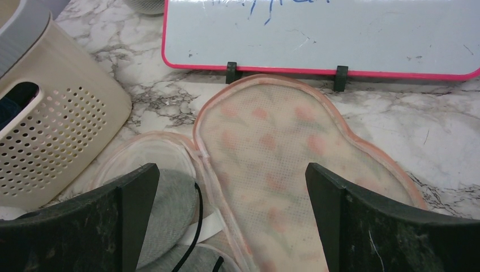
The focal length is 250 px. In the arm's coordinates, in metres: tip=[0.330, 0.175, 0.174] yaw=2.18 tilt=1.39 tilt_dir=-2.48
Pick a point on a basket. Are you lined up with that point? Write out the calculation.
Basket: pixel (62, 130)
Going straight down, the gripper lands at: (271, 217)
Offset right in the image ≈ -0.257 m
Offset up in the image ≈ 0.109 m
Image right, in the arm's axes = (cos(yaw), sin(yaw)) = (cos(2.18), sin(2.18)) = (-0.572, 0.820)
Image up, in the arm's axes = (-sin(yaw), cos(yaw)) = (-0.820, -0.572)
Move = offset right × image right + offset up × image up = -0.257 × (-0.572, 0.820) + 0.109 × (-0.820, -0.572) = (0.058, -0.273) m
Goal = tip + move = (0.330, 0.175) + (0.058, -0.273) = (0.388, -0.098) m
Distance to move = √(0.058² + (-0.273)²) = 0.279 m
Lined up (within 0.02 m)? 0.279 ≥ 0.02, so no
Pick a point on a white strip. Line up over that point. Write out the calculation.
White strip: pixel (212, 222)
Going straight down, the gripper lands at: (271, 217)
Offset right in the image ≈ -0.070 m
Offset up in the image ≈ -0.004 m
Image right, in the arm's axes = (cos(yaw), sin(yaw)) = (cos(2.18), sin(2.18)) = (-0.572, 0.820)
Image up, in the arm's axes = (-sin(yaw), cos(yaw)) = (-0.820, -0.572)
Move = offset right × image right + offset up × image up = -0.070 × (-0.572, 0.820) + (-0.004) × (-0.820, -0.572) = (0.043, -0.055) m
Goal = tip + move = (0.330, 0.175) + (0.043, -0.055) = (0.373, 0.120) m
Distance to move = √(0.043² + (-0.055)²) = 0.070 m
Lined up already (within 0.02 m)? 0.070 ≥ 0.02, so no
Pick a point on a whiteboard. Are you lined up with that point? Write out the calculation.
Whiteboard: pixel (390, 38)
Going straight down, the gripper lands at: (271, 217)
Offset right in the image ≈ 0.163 m
Offset up in the image ≈ 0.184 m
Image right, in the arm's axes = (cos(yaw), sin(yaw)) = (cos(2.18), sin(2.18)) = (-0.572, 0.820)
Image up, in the arm's axes = (-sin(yaw), cos(yaw)) = (-0.820, -0.572)
Move = offset right × image right + offset up × image up = 0.163 × (-0.572, 0.820) + 0.184 × (-0.820, -0.572) = (-0.244, 0.028) m
Goal = tip + move = (0.330, 0.175) + (-0.244, 0.028) = (0.086, 0.203) m
Distance to move = √((-0.244)² + 0.028²) = 0.246 m
Lined up (within 0.02 m)? 0.246 ≥ 0.02, so no
